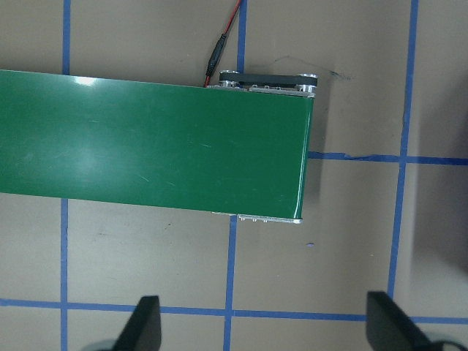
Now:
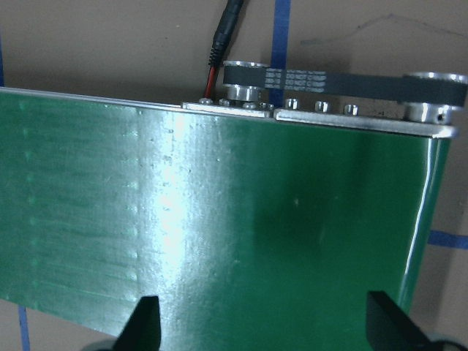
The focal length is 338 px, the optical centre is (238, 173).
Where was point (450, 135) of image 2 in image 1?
[313, 96]
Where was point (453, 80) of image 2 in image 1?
[312, 76]
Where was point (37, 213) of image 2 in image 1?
[120, 145]
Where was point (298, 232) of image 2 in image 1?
[260, 139]
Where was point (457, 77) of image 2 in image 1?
[313, 75]
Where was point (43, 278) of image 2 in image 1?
[120, 184]
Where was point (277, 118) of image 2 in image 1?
[250, 90]
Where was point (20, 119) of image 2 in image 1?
[115, 94]
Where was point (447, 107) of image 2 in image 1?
[311, 86]
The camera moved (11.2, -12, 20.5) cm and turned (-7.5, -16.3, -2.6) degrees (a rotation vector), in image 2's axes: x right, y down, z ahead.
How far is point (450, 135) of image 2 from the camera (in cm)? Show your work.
Match in image 1: (313, 96)
Lens distortion: small
With the camera's turn undone = (313, 96) rotated by (7.5, 16.3, 2.6) degrees = (435, 42)
Disparity in y = 42 − 135 = -93 px
Pixels from centre = 42 − 173 = -131 px
Depth = (focal length × move down − pixels from centre × move ahead) / disparity = (338 × (-12) − (-131) × 20.5) / (-93) = (-4056 − (-2685.5)) / (-93) = -1370.5 / (-93) = 14.7 cm
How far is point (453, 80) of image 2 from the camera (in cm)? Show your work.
Match in image 1: (312, 76)
Lens distortion: small
With the camera's turn undone = (312, 76) rotated by (7.5, 16.3, 2.6) degrees = (436, 17)
Disparity in y = 17 − 80 = -63 px
Pixels from centre = 17 − 173 = -156 px
Depth = (focal length × move down − pixels from centre × move ahead) / disparity = (338 × (-12) − (-156) × 20.5) / (-63) = (-4056 − (-3198)) / (-63) = -858 / (-63) = 13.6 cm
